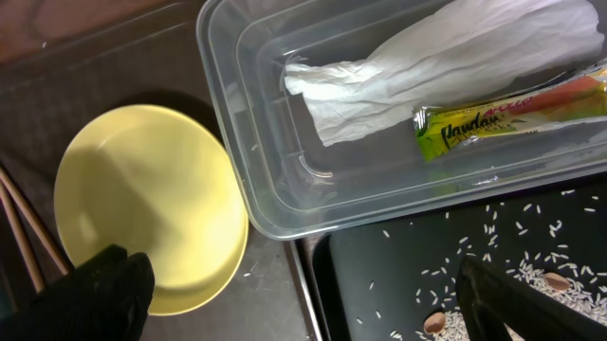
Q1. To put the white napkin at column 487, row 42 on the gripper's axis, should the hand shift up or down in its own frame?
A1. up

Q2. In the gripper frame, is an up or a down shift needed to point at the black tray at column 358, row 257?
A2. down

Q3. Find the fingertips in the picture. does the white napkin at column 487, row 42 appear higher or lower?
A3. higher

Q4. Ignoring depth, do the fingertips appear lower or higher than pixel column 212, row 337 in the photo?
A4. higher

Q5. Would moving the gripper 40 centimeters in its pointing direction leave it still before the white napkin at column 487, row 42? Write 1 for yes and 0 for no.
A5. 0

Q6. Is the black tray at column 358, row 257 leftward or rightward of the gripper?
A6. right

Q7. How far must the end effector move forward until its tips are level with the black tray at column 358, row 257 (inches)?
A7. 5.3 inches

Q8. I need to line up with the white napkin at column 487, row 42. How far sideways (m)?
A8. right: 0.129 meters

